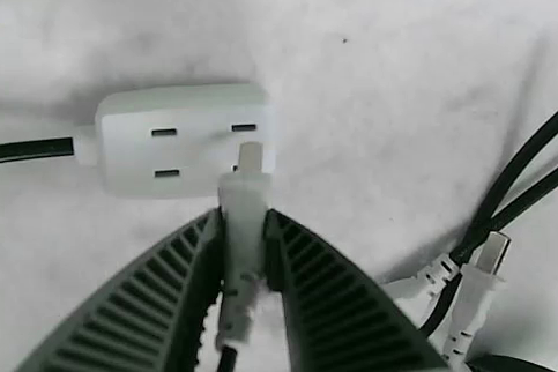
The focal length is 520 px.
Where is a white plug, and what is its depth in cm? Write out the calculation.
Position in the image: (160, 142)
Opposite edges: (74, 146), (271, 137)
Span in the image = √((271 - 74)² + (146 - 137)²) = 197 px
Real span ≈ 5.7 cm
Distance from the camera = focal length × real span / span in the image = 520 × 5.7 / 197 = 15.0 cm
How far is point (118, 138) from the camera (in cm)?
14.7
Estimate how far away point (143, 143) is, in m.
0.149
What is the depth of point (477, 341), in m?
0.215
